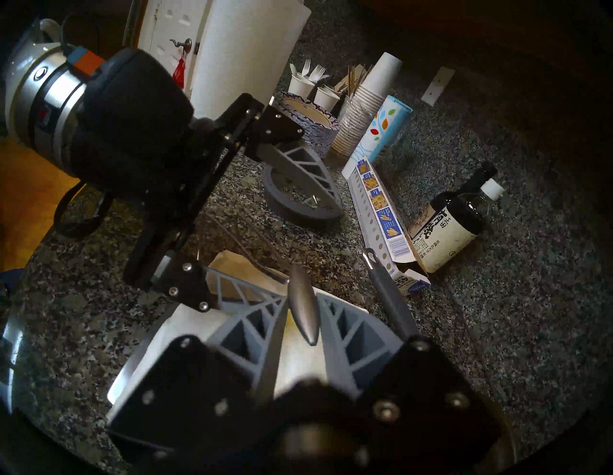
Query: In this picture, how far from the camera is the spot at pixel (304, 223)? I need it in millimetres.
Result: Estimated at 376 millimetres.
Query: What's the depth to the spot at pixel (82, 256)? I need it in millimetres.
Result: Somewhere near 199 millimetres.
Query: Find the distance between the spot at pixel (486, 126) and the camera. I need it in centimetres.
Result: It's 41.3 centimetres away.
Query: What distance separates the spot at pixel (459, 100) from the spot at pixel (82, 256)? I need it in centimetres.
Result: About 74.6 centimetres.
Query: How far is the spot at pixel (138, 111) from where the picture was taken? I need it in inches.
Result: 3.0 inches or so.
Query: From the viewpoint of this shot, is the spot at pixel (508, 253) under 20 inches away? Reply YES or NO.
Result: YES
